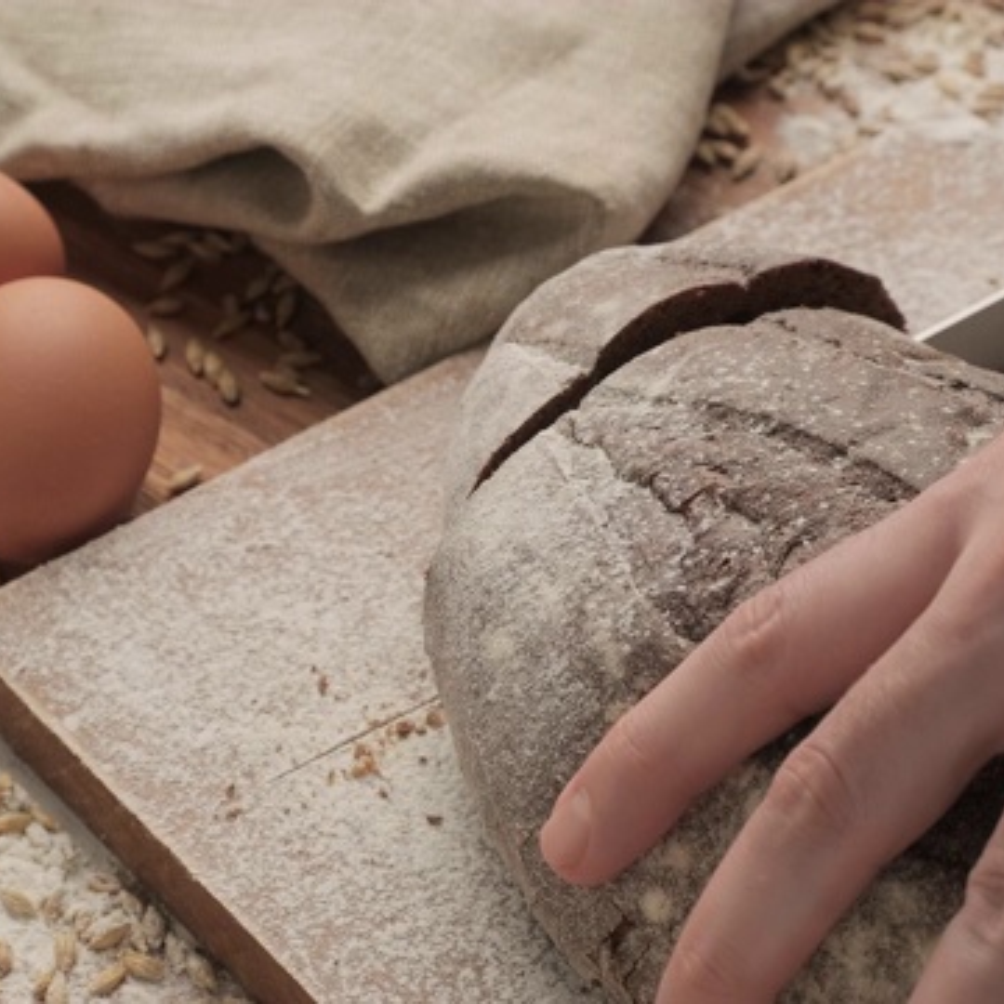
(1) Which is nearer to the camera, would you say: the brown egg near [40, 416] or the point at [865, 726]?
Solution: point at [865, 726]
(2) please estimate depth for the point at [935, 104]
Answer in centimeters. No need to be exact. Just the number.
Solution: 86
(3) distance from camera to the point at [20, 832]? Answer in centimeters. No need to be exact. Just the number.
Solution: 67
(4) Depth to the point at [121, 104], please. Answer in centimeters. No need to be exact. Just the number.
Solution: 81
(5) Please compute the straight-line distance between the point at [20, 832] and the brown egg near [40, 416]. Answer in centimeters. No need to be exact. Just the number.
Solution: 8
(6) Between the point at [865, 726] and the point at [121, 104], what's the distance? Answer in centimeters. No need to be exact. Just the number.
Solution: 33
